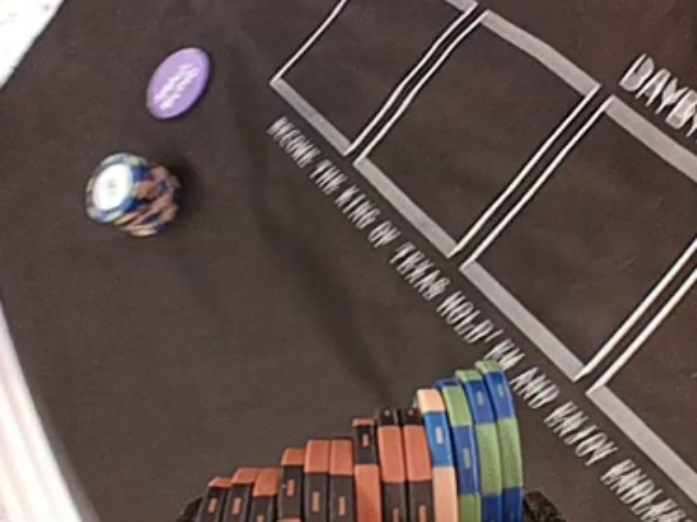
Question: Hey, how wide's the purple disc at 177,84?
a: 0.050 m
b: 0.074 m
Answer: a

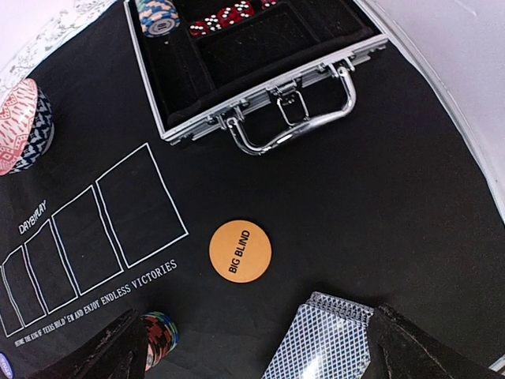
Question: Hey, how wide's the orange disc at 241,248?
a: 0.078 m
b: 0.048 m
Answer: b

